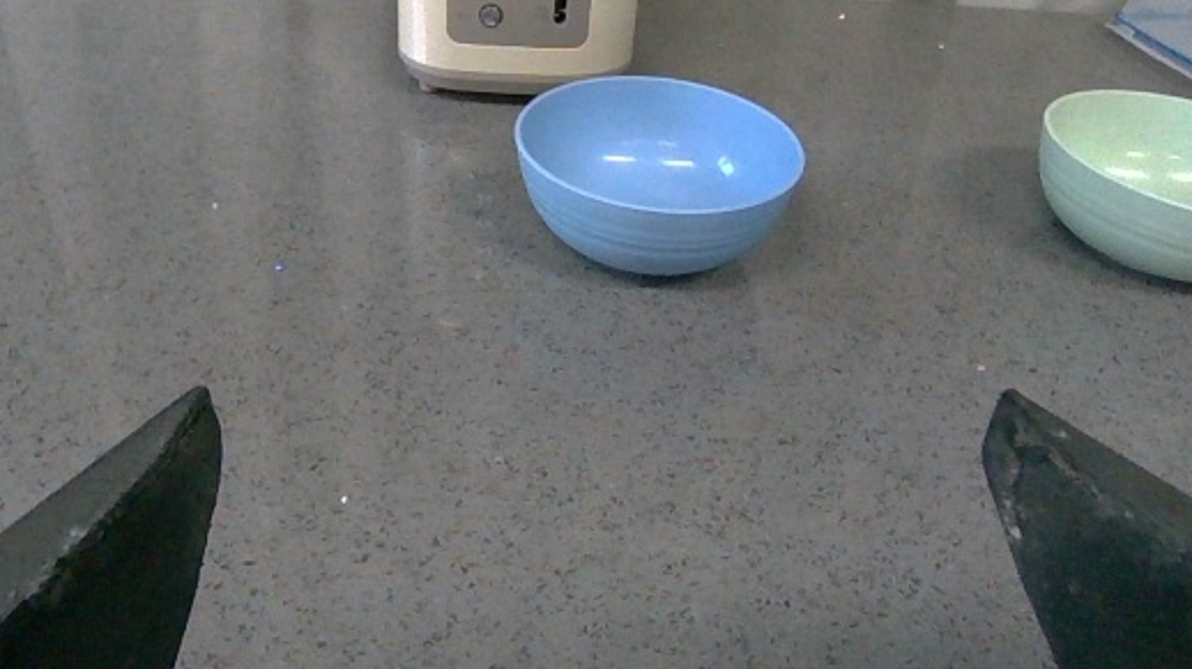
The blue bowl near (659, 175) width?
0.129 metres
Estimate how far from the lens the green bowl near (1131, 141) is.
0.504 metres
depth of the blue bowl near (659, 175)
0.489 metres
